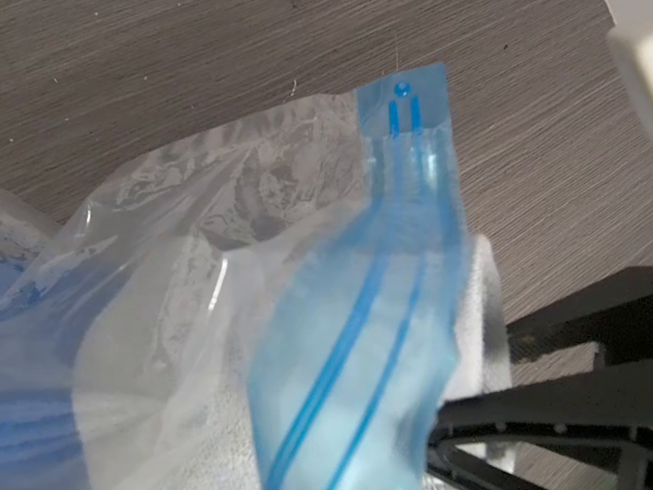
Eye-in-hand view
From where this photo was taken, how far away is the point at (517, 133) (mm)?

431 millimetres

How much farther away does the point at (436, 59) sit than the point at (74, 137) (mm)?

122 millimetres

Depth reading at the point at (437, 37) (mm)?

417 millimetres

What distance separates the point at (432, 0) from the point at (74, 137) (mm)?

300 millimetres

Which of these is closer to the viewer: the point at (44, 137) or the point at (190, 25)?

The point at (44, 137)

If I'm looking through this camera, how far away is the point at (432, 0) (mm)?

422 millimetres

